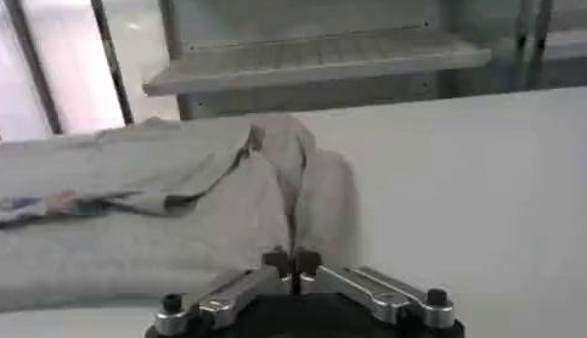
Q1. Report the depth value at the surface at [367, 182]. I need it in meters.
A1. 0.350 metres.

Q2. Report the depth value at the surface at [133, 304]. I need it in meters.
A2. 0.242 metres.

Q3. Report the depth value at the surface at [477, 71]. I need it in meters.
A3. 1.144 metres.

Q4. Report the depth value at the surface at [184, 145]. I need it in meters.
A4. 0.457 metres.

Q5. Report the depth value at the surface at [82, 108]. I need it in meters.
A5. 1.733 metres.

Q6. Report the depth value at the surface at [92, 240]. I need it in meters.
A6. 0.304 metres.

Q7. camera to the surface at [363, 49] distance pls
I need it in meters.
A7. 1.148 metres.

